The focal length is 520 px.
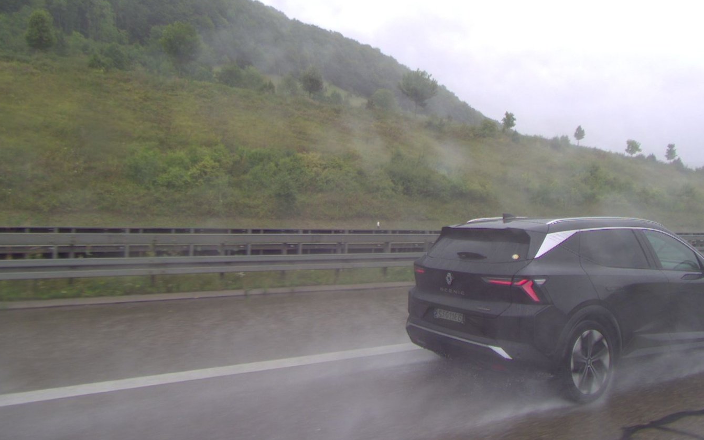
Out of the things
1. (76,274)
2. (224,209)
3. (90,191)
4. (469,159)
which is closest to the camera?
(76,274)

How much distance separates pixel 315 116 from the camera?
58822 millimetres

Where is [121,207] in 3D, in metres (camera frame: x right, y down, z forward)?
(-13.52, -0.73, 30.18)

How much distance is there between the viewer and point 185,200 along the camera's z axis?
32.6 meters

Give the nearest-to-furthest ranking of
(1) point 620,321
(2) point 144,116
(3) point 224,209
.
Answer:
(1) point 620,321 < (3) point 224,209 < (2) point 144,116

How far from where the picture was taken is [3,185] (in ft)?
92.5

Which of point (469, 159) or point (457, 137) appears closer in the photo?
point (469, 159)

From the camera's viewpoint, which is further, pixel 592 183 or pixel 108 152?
pixel 592 183

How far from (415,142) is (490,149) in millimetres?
13967

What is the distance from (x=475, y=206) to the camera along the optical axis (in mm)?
46065

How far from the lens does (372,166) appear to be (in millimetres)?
44812

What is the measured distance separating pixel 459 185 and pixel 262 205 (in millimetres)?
20000

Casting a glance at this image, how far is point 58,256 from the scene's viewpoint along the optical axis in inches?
404

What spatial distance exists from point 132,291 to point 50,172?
2585 cm

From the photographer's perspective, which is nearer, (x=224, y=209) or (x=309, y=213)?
(x=224, y=209)

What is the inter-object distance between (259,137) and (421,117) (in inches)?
1256

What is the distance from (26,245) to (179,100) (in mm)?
45029

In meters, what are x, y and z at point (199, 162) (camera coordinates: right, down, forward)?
(-10.70, -3.94, 36.27)

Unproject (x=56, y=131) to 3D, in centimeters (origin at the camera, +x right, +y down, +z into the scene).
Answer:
(-2115, -610, 3683)

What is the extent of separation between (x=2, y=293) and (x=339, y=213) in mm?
29687

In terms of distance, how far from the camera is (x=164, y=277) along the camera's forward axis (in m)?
9.90

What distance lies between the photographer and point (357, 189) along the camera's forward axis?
41.0 metres

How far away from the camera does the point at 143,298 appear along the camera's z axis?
9.18 metres
